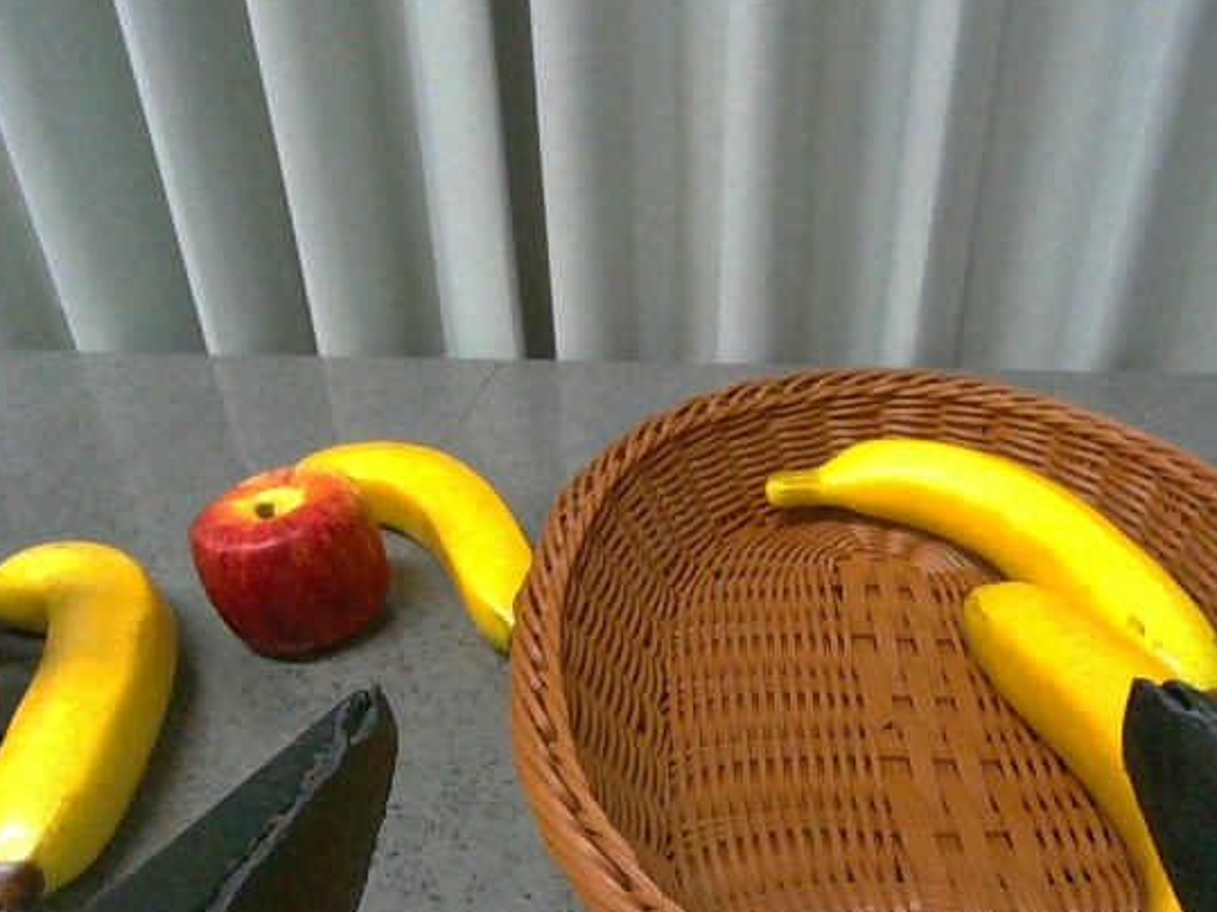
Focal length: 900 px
Trimming a strip off just one side edge, which side, left or right, would you crop to cut out the smooth yellow banana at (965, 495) but keep the apple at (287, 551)? right
Which way, left or right in the image, would the smooth yellow banana be shoved if the apple were pushed straight into it? right
